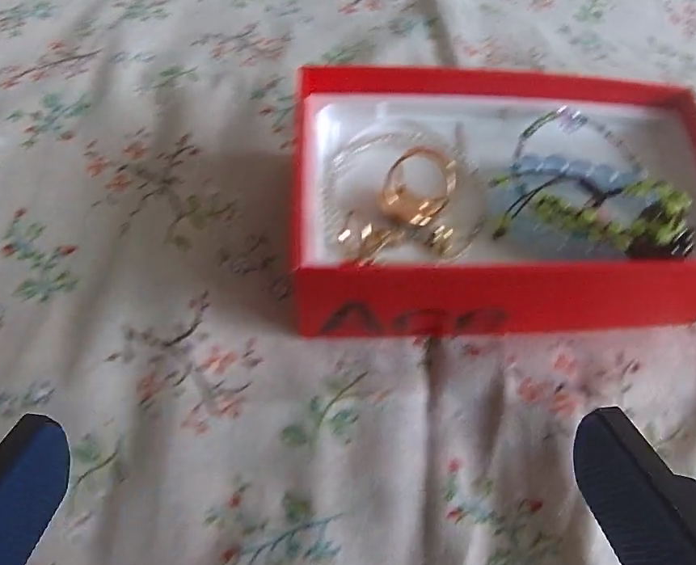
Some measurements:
Euclidean distance the spot at (230, 411) to the spot at (263, 436) (centimeters) = 1.5
the spot at (100, 12) range from camera (centimeters) = 33.4
the spot at (230, 411) camera range (centimeters) = 21.1
the spot at (690, 377) range from camera (centimeters) = 22.4
camera range to the spot at (255, 252) (centimeters) = 24.7
depth of the spot at (228, 518) (centimeters) = 19.3
